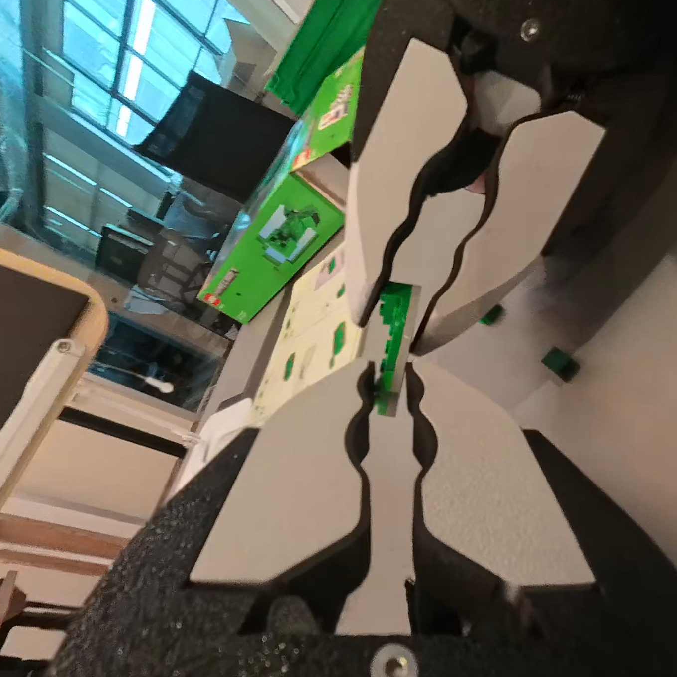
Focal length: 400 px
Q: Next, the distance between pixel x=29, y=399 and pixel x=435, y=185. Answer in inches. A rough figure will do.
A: 15 inches.
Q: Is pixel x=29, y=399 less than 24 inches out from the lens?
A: Yes.
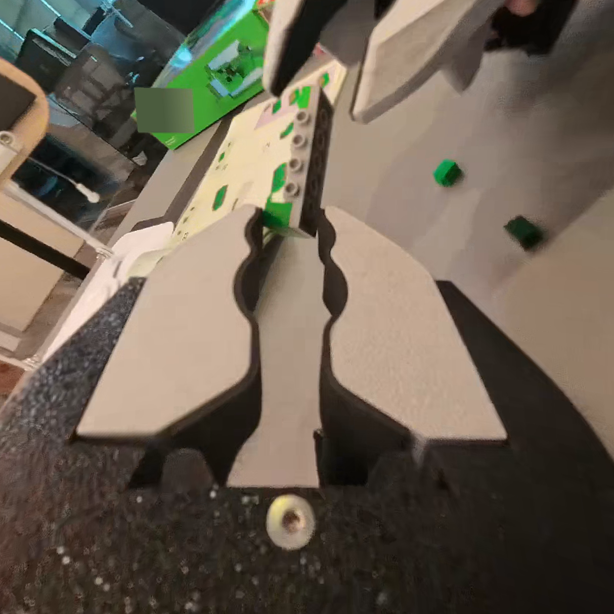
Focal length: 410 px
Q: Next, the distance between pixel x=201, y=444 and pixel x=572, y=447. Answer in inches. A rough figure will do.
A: 2 inches.
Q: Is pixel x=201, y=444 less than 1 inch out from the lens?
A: No.
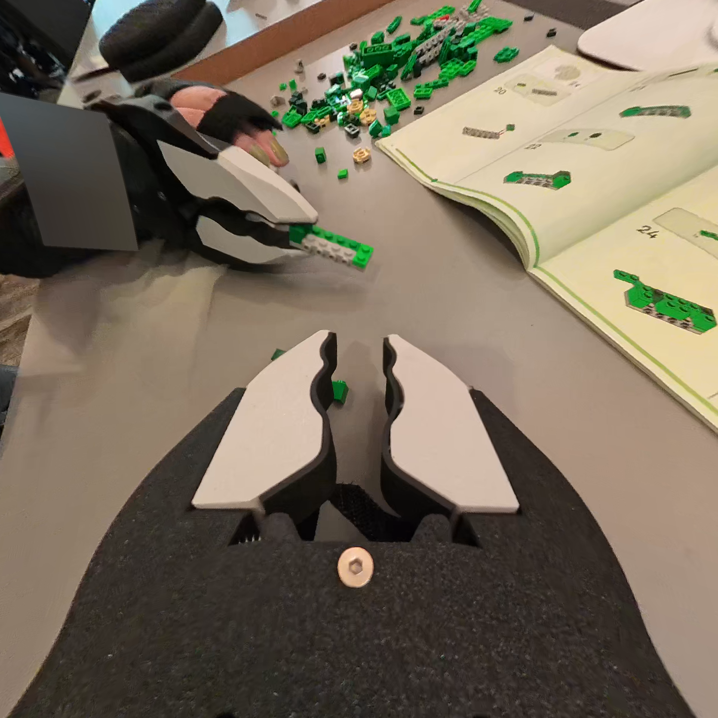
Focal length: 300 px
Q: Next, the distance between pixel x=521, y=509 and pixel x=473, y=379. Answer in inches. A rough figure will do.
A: 4 inches.
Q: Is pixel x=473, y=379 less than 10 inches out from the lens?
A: Yes.
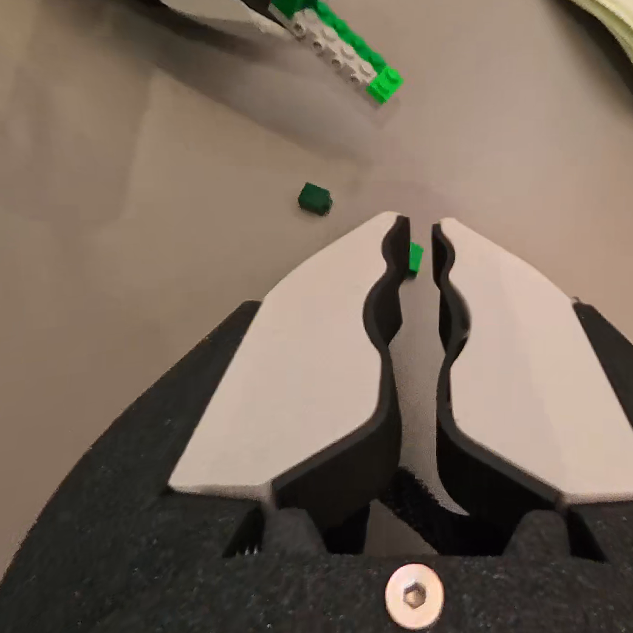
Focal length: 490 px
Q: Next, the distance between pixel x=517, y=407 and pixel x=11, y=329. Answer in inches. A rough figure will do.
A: 7 inches.
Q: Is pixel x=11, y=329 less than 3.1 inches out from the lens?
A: No.
